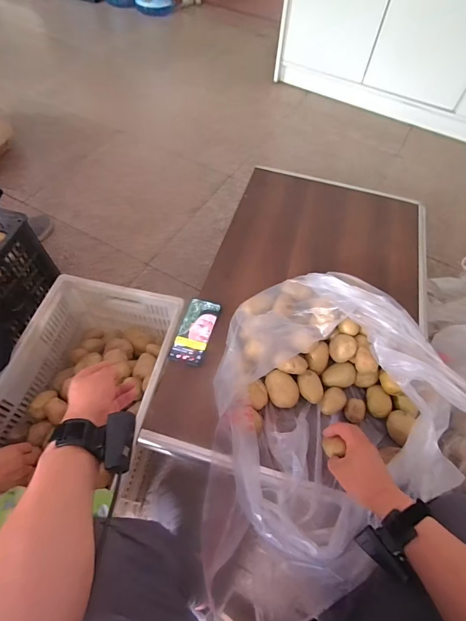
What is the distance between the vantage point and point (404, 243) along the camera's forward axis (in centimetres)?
96.2

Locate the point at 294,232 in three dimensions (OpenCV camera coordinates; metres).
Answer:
(0.176, -0.221, 0.949)

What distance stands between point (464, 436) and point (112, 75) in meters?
2.601

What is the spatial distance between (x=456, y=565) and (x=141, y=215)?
1.224 metres

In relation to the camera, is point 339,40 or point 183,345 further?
point 339,40

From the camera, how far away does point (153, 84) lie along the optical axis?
2.042 metres

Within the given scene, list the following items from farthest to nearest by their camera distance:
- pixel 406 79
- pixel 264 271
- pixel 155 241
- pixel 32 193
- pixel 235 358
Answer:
1. pixel 406 79
2. pixel 32 193
3. pixel 155 241
4. pixel 264 271
5. pixel 235 358

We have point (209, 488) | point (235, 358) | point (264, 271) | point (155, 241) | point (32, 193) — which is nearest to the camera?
point (209, 488)

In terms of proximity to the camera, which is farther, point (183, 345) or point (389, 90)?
point (389, 90)

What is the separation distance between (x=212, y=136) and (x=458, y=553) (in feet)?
6.112

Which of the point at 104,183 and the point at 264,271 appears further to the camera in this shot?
the point at 104,183

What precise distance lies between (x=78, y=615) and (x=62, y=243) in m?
1.189

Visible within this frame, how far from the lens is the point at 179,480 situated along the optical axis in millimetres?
828

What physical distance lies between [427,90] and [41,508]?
2246 mm

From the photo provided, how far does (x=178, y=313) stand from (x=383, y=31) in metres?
1.864

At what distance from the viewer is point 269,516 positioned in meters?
0.494

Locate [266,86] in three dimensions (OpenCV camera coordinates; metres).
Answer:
(0.209, -1.356, 2.069)

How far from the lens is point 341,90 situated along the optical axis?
194.7 cm

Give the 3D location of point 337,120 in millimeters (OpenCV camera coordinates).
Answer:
(552, -999, 1787)

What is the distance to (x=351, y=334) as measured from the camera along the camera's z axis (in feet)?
2.230

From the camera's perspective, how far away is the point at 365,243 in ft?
3.120

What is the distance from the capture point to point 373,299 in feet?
2.211

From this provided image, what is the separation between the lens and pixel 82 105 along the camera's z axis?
1.880 meters
